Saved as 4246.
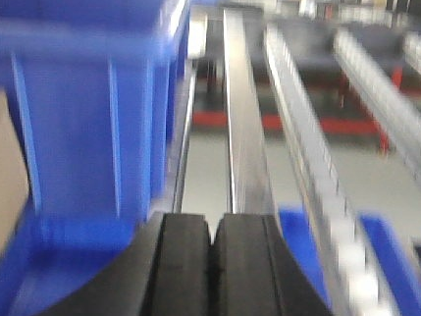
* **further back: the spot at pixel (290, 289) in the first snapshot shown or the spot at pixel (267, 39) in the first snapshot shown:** The spot at pixel (267, 39) in the first snapshot shown.
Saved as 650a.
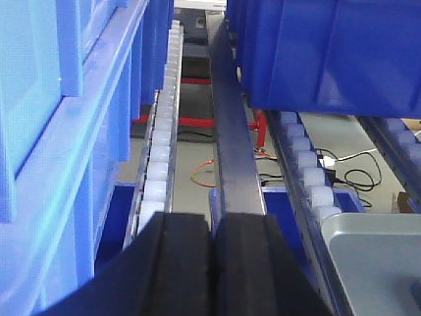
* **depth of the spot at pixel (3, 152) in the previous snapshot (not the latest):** 35 cm.
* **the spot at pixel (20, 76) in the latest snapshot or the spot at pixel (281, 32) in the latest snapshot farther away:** The spot at pixel (281, 32) in the latest snapshot.
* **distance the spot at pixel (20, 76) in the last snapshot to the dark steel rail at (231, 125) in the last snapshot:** 42 cm.
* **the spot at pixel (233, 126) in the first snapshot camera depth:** 61 cm.
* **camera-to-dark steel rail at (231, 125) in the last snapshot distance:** 61 cm.
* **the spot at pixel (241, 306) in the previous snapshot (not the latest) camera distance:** 8 cm.
